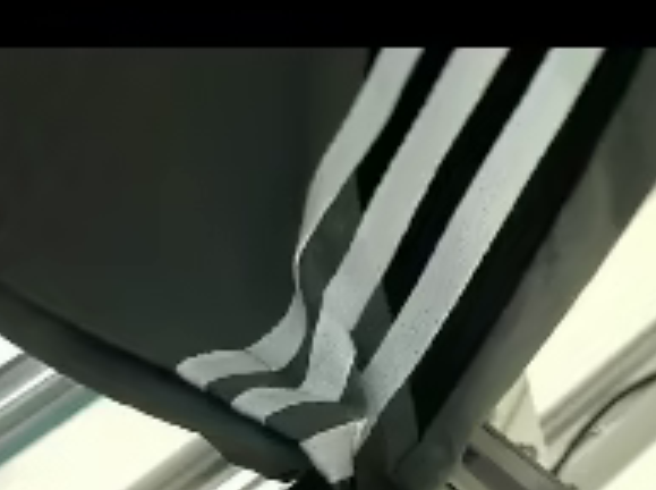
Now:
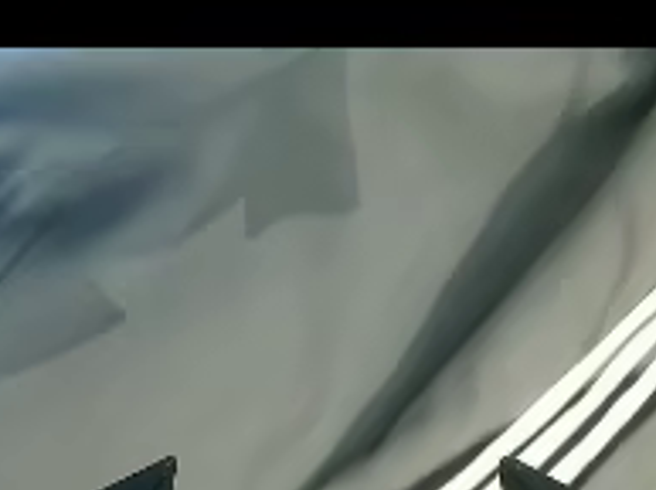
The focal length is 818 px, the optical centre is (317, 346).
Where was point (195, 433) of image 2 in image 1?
out of view
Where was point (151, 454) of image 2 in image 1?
out of view
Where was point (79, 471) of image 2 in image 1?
out of view
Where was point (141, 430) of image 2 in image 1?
out of view
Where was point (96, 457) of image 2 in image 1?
out of view
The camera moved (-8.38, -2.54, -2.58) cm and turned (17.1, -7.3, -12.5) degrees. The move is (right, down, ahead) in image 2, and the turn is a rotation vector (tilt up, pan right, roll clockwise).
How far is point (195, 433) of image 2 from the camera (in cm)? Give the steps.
Same point in image 1: out of view, so can't triangulate
Depth by eye ≈ 25.0 cm
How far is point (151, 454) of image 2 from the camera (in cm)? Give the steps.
Same point in image 1: out of view, so can't triangulate
Depth by eye ≈ 24.7 cm
